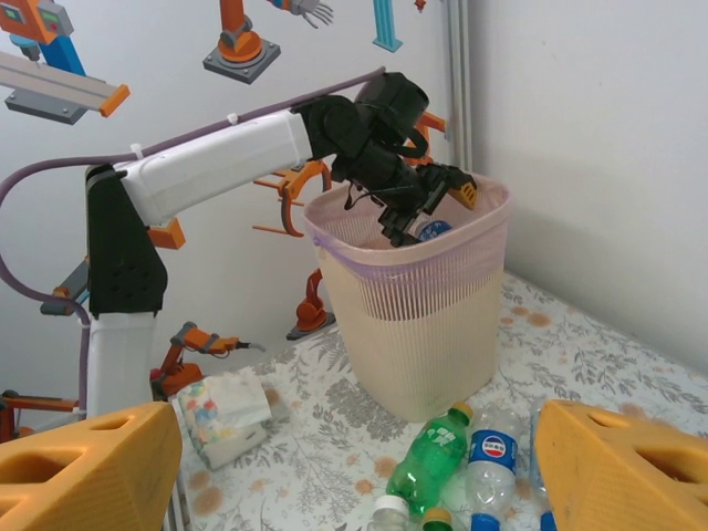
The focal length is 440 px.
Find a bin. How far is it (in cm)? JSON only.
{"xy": [416, 306], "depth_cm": 51.5}
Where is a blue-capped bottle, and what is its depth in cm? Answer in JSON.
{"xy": [498, 430], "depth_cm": 53.6}
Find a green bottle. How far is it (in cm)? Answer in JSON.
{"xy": [436, 454], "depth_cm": 52.7}
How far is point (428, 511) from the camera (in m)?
0.481
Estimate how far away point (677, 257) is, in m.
0.649
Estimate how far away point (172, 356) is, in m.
0.816
